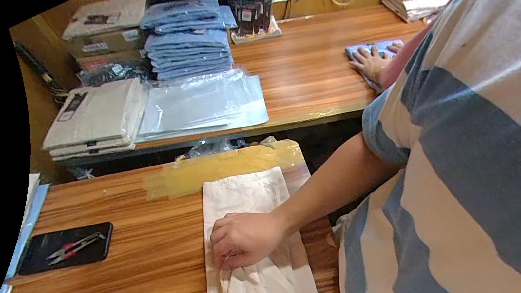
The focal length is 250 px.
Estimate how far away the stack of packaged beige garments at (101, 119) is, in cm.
72.3
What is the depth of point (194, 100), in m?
0.742
